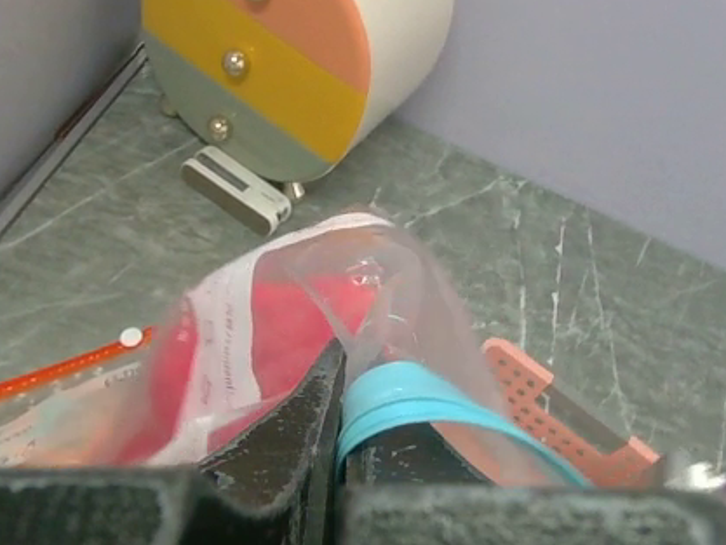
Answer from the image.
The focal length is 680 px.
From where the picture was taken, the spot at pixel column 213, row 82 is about 610 mm away.
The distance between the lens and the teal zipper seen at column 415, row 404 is 102 mm.
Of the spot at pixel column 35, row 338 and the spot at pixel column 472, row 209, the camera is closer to the spot at pixel column 35, row 338.
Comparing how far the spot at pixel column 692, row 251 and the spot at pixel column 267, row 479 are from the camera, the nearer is the spot at pixel column 267, row 479.
